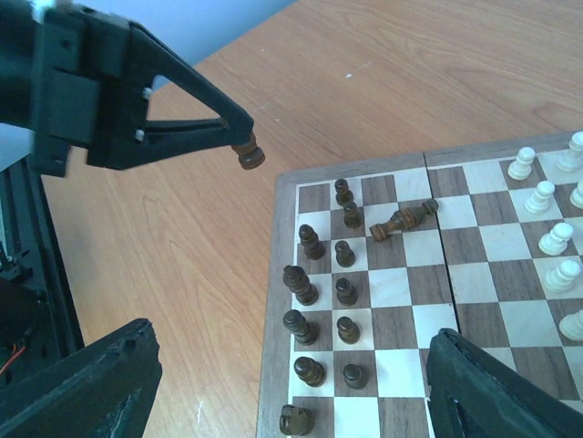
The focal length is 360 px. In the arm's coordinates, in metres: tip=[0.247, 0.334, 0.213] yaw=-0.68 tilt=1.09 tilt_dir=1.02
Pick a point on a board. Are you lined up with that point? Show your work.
Board: at (465, 273)
Where the gripper would land if lowered straight down: (363, 408)
Gap right in the image ~ 0.085 m
Gap up in the image ~ 0.086 m
Image right, in the arm's axes = (cos(yaw), sin(yaw)) = (cos(-0.68), sin(-0.68)) = (0.778, -0.629)
Image up, in the arm's axes = (-sin(yaw), cos(yaw)) = (0.629, 0.778)
Move = gap right * image right + gap up * image up = 0.085 * (0.778, -0.629) + 0.086 * (0.629, 0.778) = (0.120, 0.013) m
Target = tip + move = (0.247, 0.334) + (0.120, 0.013) = (0.367, 0.347) m
Length of the move = sqrt(0.120**2 + 0.013**2) = 0.121 m
Lined up (within 0.02 m)? 0.121 >= 0.02, so no
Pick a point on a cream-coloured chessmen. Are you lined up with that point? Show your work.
Cream-coloured chessmen: at (519, 169)
Where the gripper would land if lowered straight down: (363, 408)
Gap right in the image ~ 0.143 m
Gap up in the image ~ 0.165 m
Image right, in the arm's axes = (cos(yaw), sin(yaw)) = (cos(-0.68), sin(-0.68)) = (0.778, -0.629)
Image up, in the arm's axes = (-sin(yaw), cos(yaw)) = (0.629, 0.778)
Move = gap right * image right + gap up * image up = 0.143 * (0.778, -0.629) + 0.165 * (0.629, 0.778) = (0.215, 0.038) m
Target = tip + move = (0.247, 0.334) + (0.215, 0.038) = (0.462, 0.372) m
Length of the move = sqrt(0.215**2 + 0.038**2) = 0.218 m
Lined up (within 0.02 m)? 0.218 >= 0.02, so no
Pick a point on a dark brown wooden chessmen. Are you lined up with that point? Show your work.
Dark brown wooden chessmen: at (404, 219)
Where the gripper would land if lowered straight down: (363, 408)
Gap right in the image ~ 0.047 m
Gap up in the image ~ 0.131 m
Image right, in the arm's axes = (cos(yaw), sin(yaw)) = (cos(-0.68), sin(-0.68)) = (0.778, -0.629)
Image up, in the arm's axes = (-sin(yaw), cos(yaw)) = (0.629, 0.778)
Move = gap right * image right + gap up * image up = 0.047 * (0.778, -0.629) + 0.131 * (0.629, 0.778) = (0.119, 0.072) m
Target = tip + move = (0.247, 0.334) + (0.119, 0.072) = (0.366, 0.406) m
Length of the move = sqrt(0.119**2 + 0.072**2) = 0.139 m
Lined up (within 0.02 m)? 0.139 >= 0.02, so no
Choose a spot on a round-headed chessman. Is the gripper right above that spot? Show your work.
Round-headed chessman: at (553, 242)
Where the gripper would land if lowered straight down: (363, 408)
Gap right in the image ~ 0.144 m
Gap up in the image ~ 0.097 m
Image right, in the arm's axes = (cos(yaw), sin(yaw)) = (cos(-0.68), sin(-0.68)) = (0.778, -0.629)
Image up, in the arm's axes = (-sin(yaw), cos(yaw)) = (0.629, 0.778)
Move = gap right * image right + gap up * image up = 0.144 * (0.778, -0.629) + 0.097 * (0.629, 0.778) = (0.173, -0.015) m
Target = tip + move = (0.247, 0.334) + (0.173, -0.015) = (0.420, 0.319) m
Length of the move = sqrt(0.173**2 + (-0.015)**2) = 0.174 m
Lined up (within 0.02 m)? 0.174 >= 0.02, so no
